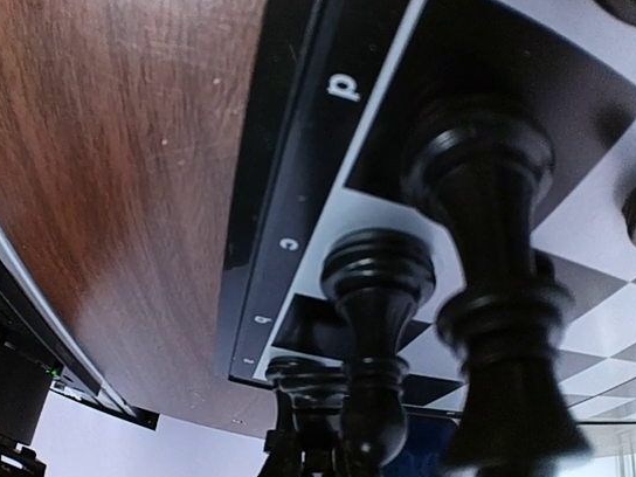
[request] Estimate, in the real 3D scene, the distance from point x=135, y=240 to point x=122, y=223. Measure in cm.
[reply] ~0.7 cm
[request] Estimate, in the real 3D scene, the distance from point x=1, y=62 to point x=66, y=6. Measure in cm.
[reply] ~2.5 cm
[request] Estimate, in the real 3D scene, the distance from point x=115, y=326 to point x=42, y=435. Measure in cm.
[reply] ~33.0 cm
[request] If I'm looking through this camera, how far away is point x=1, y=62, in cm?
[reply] ~5.9 cm
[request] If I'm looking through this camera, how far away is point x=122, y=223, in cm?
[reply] ~9.8 cm
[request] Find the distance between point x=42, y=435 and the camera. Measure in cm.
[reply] ~33.2 cm
